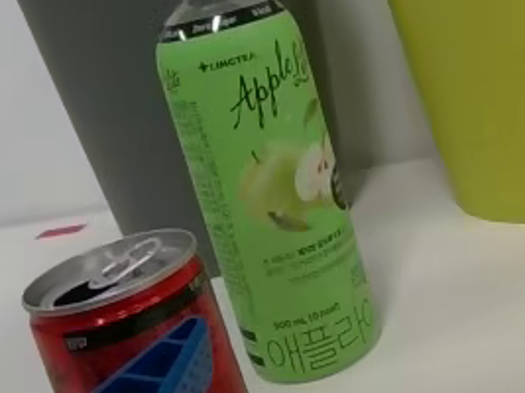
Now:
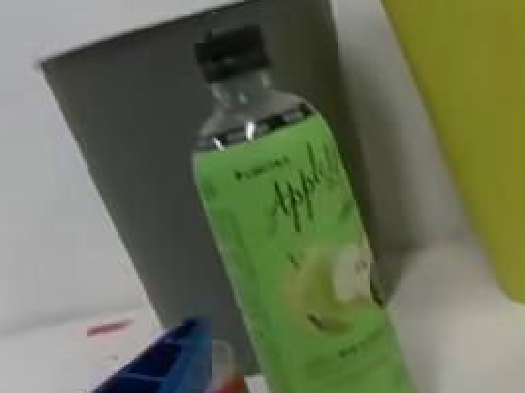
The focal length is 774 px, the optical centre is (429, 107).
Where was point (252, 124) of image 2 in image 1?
[219, 17]
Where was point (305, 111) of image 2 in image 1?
[274, 6]
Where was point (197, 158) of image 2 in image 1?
[161, 47]
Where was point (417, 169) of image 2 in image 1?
[382, 85]
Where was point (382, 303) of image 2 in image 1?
[343, 206]
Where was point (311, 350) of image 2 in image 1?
[270, 246]
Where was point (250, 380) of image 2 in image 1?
[207, 281]
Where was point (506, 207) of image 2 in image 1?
[470, 121]
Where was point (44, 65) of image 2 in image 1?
out of view
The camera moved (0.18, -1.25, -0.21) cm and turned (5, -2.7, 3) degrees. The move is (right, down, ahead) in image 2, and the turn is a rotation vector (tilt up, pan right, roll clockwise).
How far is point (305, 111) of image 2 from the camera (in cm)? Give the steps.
In image 1: (274, 6)
Lens distortion: small
Without the rotation = (274, 6) rotated by (-5, 2.7, -3) degrees = (309, 82)
Shift in y = 82 - 111 = -29 px
Pixels from centre = 82 - 107 = -25 px
Depth = (focal length · move down - pixels from centre · move ahead) / shift = (774 · (-1.25) - (-25) · (-0.21)) / (-29) = (-967.5 - 5.25) / (-29) = -972.75 / (-29) = 33.5 cm
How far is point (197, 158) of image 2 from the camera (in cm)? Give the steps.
In image 1: (161, 47)
Lens distortion: small
Without the rotation = (161, 47) rotated by (-5, 2.7, -3) degrees = (201, 128)
Shift in y = 128 - 158 = -30 px
Pixels from centre = 128 - 107 = 21 px
Depth = (focal length · move down - pixels from centre · move ahead) / shift = (774 · (-1.25) - 21 · (-0.21)) / (-30) = (-967.5 - (-4.41)) / (-30) = -963.09 / (-30) = 32.1 cm
